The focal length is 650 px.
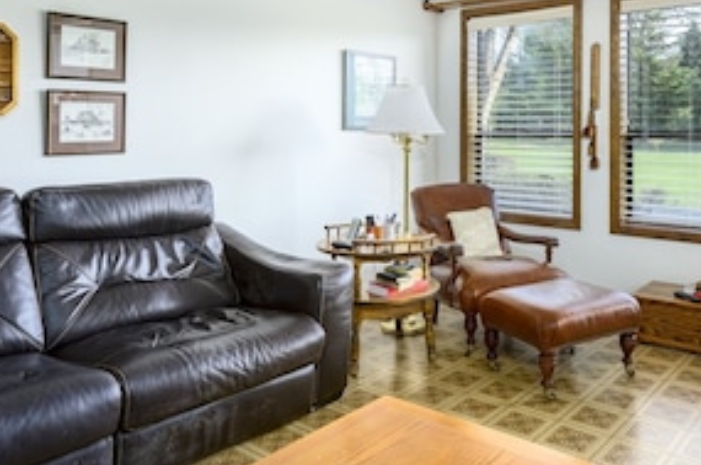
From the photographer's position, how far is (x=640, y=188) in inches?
175

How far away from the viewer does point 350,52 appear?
15.4 feet

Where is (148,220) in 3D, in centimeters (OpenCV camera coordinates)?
(-99, -9, 346)

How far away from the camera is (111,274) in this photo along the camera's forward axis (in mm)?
3316

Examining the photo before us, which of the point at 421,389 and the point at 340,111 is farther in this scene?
the point at 340,111

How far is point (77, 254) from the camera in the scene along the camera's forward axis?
3246 mm

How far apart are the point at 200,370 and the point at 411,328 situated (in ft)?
6.38

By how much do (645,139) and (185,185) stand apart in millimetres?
3080

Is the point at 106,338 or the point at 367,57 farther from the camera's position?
the point at 367,57

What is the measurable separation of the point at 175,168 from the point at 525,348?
2343 mm

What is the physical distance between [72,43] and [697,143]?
3.84 meters

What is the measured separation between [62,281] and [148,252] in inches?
16.6

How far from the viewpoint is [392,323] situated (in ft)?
14.7

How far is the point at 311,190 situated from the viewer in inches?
183

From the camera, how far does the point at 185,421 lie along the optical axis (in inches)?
111

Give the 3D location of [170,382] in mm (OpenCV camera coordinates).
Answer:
(-654, 538, 2698)

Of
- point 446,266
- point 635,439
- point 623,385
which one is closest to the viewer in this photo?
point 635,439

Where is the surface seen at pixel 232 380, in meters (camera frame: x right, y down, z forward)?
(-0.46, 0.57, 2.87)

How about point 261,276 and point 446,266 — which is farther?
point 446,266

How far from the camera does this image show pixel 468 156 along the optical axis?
541 cm

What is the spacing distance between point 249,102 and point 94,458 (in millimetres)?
2293

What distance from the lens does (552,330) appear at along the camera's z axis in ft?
10.7

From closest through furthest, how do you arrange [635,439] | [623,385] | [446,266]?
1. [635,439]
2. [623,385]
3. [446,266]
